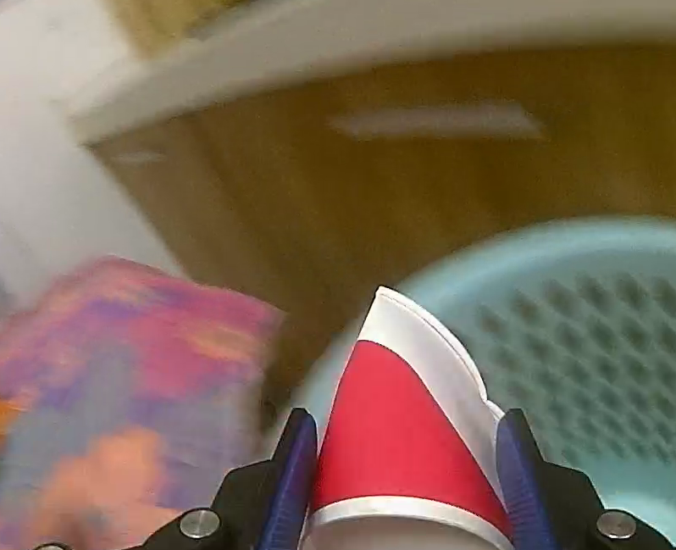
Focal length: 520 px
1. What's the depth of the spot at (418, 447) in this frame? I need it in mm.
107 mm
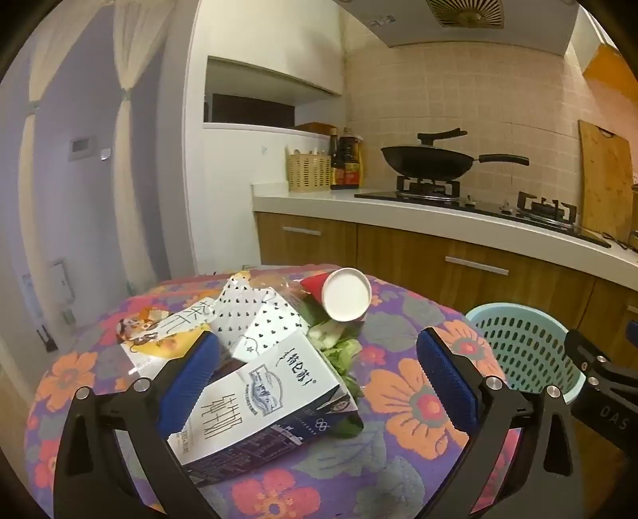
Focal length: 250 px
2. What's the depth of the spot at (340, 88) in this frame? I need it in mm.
1011 mm
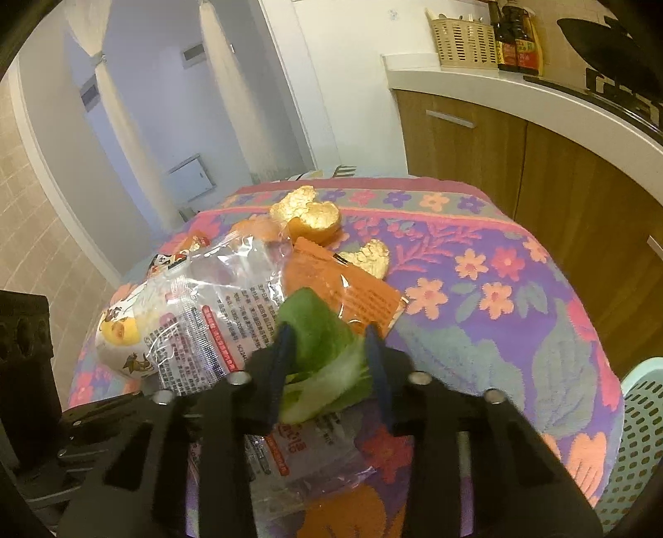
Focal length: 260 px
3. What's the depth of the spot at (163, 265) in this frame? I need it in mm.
250 mm
